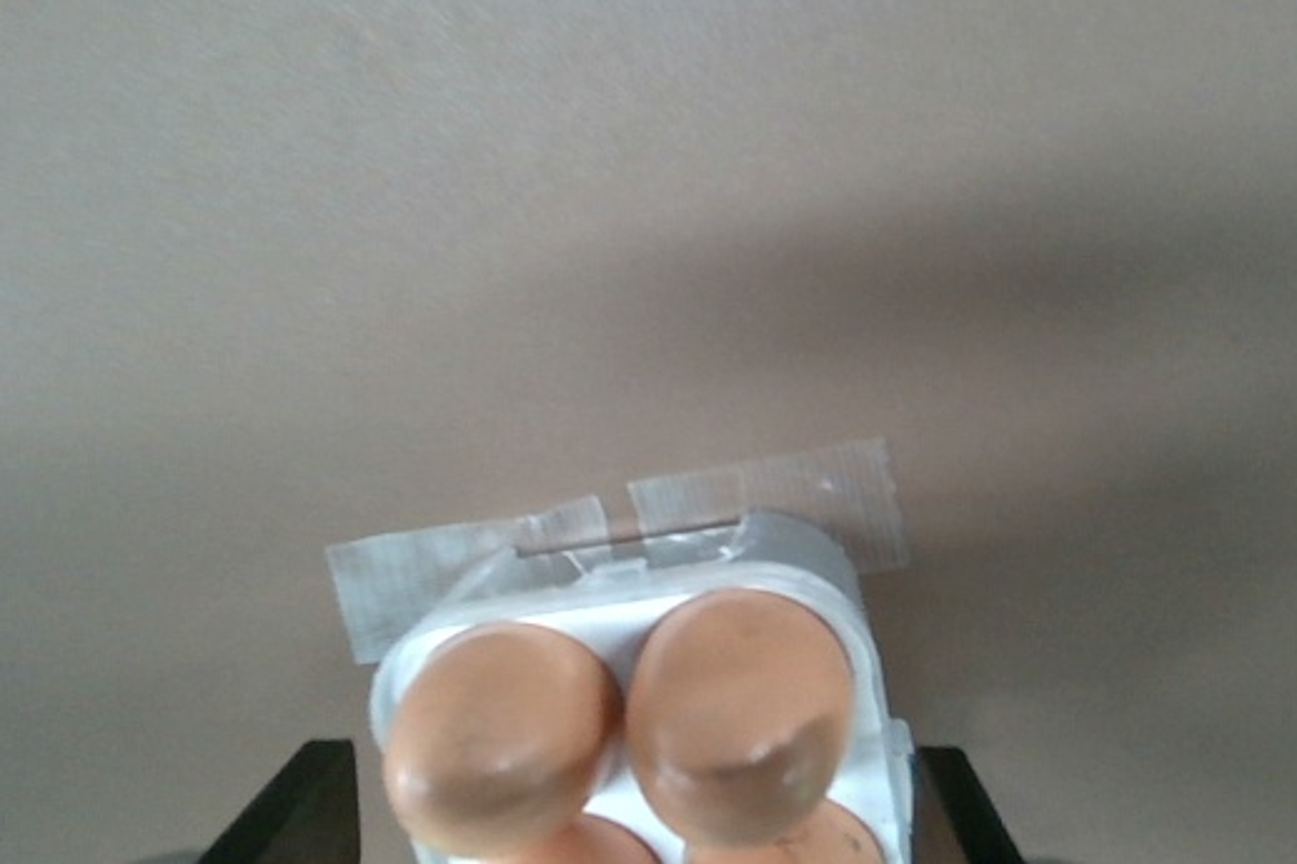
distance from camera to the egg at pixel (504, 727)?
Somewhere near 175 mm.
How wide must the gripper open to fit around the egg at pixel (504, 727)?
About 39 mm across.
